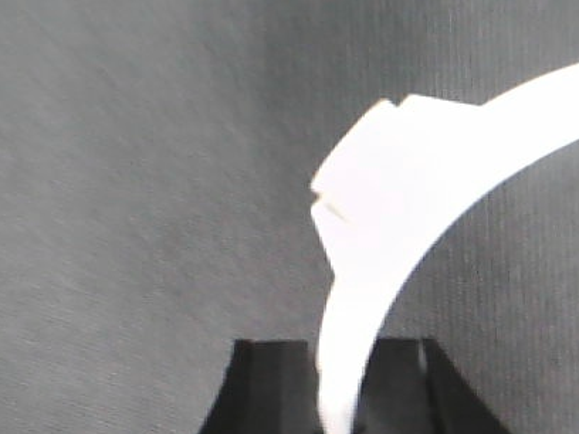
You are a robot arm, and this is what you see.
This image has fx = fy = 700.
nearer the camera? the point at (27, 247) or the point at (355, 352)
(A) the point at (355, 352) (B) the point at (27, 247)
Answer:
A
From this vantage point, how far off is the point at (405, 265)?
(A) 5.7 cm (B) 1.8 cm (C) 10.2 cm (D) 3.2 cm
Answer:
C
How far is the point at (17, 253) from me, looking through this camera?
(A) 5.9 cm (B) 2.9 cm (C) 12.2 cm (D) 25.2 cm
Answer:
D
depth of the point at (20, 195)
(A) 54.9 cm (B) 119.9 cm (C) 25.1 cm
Answer:
C
What's the depth of the point at (412, 366) in this frame?
(A) 10.3 cm (B) 17.5 cm (C) 6.1 cm
Answer:
A
